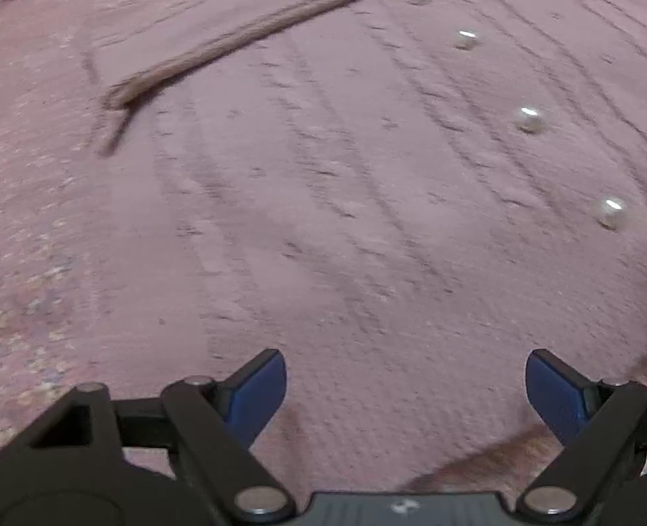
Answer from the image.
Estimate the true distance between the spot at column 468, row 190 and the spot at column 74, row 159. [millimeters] 239 mm
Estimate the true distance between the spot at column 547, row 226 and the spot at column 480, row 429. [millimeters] 87 mm
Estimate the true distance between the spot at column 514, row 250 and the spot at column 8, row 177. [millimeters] 330 mm
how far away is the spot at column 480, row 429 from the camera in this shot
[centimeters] 15.5 cm
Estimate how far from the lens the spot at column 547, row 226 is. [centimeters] 18.6 cm
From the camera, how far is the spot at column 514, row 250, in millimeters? 184 mm
